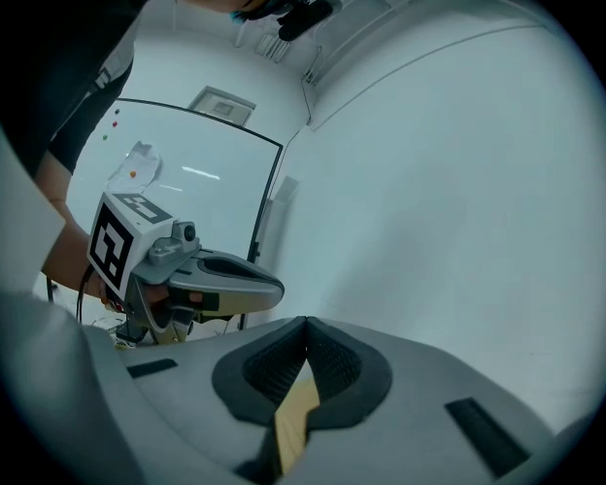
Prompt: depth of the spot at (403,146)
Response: approx. 0.370 m

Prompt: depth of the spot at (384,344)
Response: approx. 0.063 m

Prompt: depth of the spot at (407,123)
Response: approx. 0.359 m

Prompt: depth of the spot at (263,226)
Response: approx. 1.001 m

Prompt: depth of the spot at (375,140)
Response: approx. 0.477 m

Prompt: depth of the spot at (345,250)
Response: approx. 0.495 m

